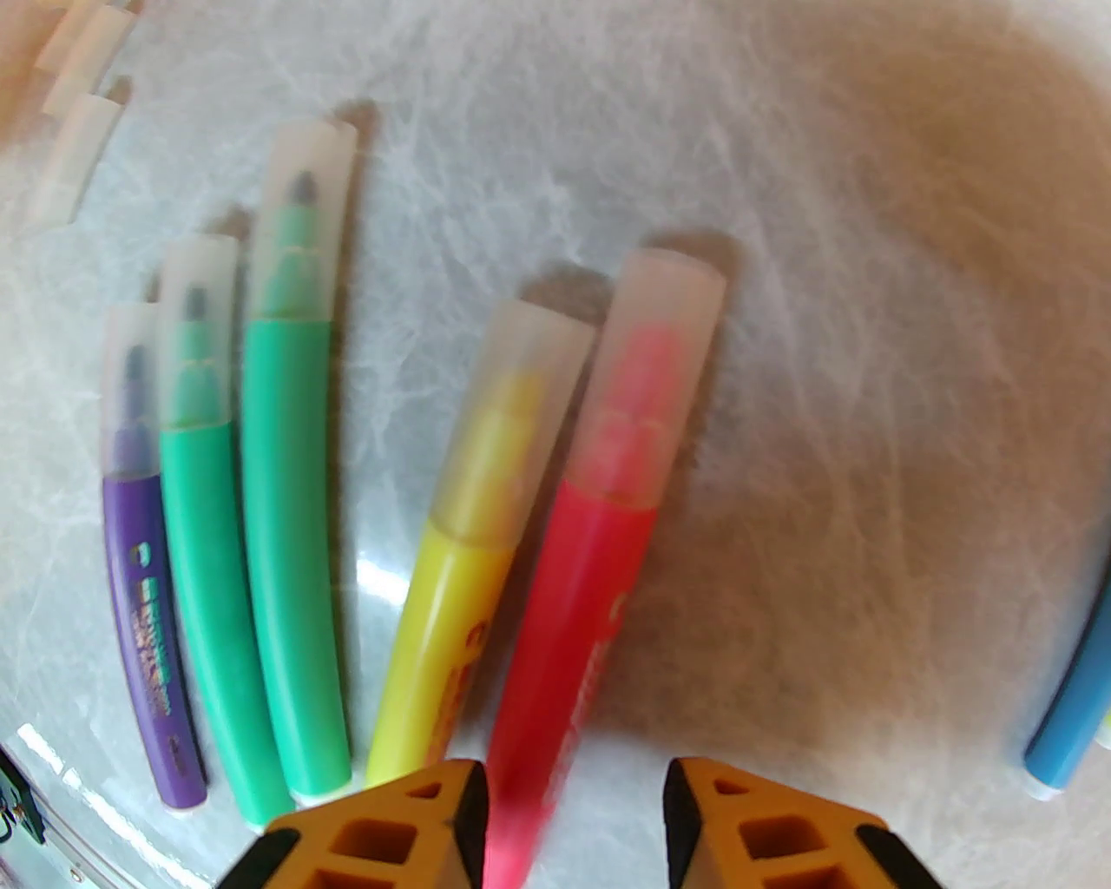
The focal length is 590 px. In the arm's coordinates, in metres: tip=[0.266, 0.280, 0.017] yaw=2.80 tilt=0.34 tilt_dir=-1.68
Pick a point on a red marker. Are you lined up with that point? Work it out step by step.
Red marker: pixel (669, 298)
Spot straight below the gripper: (574, 755)
Error right in the picture ≈ 0.016 m
Error up in the picture ≈ 0.076 m
Picture right, in the arm's axes = (cos(yaw), sin(yaw)) = (cos(2.80), sin(2.80)) = (-0.942, 0.335)
Picture up, in the arm's axes = (-sin(yaw), cos(yaw)) = (-0.335, -0.942)
Move = error right * picture right + error up * picture up = 0.016 * (-0.942, 0.335) + 0.076 * (-0.335, -0.942) = (-0.041, -0.066) m
New position = tip + move = (0.266, 0.280) + (-0.041, -0.066) = (0.225, 0.214) m
Length of the move = sqrt((-0.041)^2 + (-0.066)^2) = 0.078 m
Lined up (within 0.02 m)? 0.078 >= 0.02, so no
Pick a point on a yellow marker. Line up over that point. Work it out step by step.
Yellow marker: pixel (534, 350)
Spot straight below the gripper: (574, 755)
Error right in the picture ≈ -0.006 m
Error up in the picture ≈ 0.068 m
Picture right, in the arm's axes = (cos(yaw), sin(yaw)) = (cos(2.80), sin(2.80)) = (-0.942, 0.335)
Picture up, in the arm's axes = (-sin(yaw), cos(yaw)) = (-0.335, -0.942)
Move = error right * picture right + error up * picture up = -0.006 * (-0.942, 0.335) + 0.068 * (-0.335, -0.942) = (-0.017, -0.066) m
New position = tip + move = (0.266, 0.280) + (-0.017, -0.066) = (0.249, 0.214) m
Length of the move = sqrt((-0.017)^2 + (-0.066)^2) = 0.068 m
Lined up before moving (within 0.02 m)? 0.068 >= 0.02, so no
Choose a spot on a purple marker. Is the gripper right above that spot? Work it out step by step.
Purple marker: pixel (144, 622)
Spot straight below the gripper: (574, 755)
Error right in the picture ≈ -0.096 m
Error up in the picture ≈ 0.015 m
Picture right, in the arm's axes = (cos(yaw), sin(yaw)) = (cos(2.80), sin(2.80)) = (-0.942, 0.335)
Picture up, in the arm's axes = (-sin(yaw), cos(yaw)) = (-0.335, -0.942)
Move = error right * picture right + error up * picture up = -0.096 * (-0.942, 0.335) + 0.015 * (-0.335, -0.942) = (0.085, -0.046) m
New position = tip + move = (0.266, 0.280) + (0.085, -0.046) = (0.351, 0.234) m
Length of the move = sqrt(0.085^2 + (-0.046)^2) = 0.097 m
Lined up (within 0.02 m)? 0.097 >= 0.02, so no
